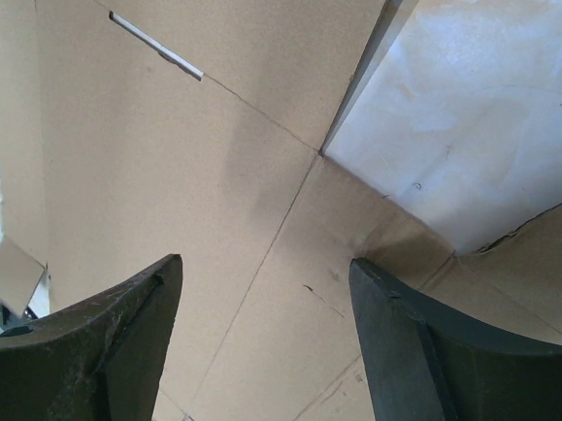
**Estimate how far from the lens the point at <454, 261> is. In inches, please. No need to be exact. Leave out the unit.**
5

**Which of the two, the point at <355, 96> or the point at <197, 215>, is further from the camera?**
point at <197, 215>

**i need the depth for the point at <141, 274>
In inches, please. No need to be exact. Leave out the unit.**
4

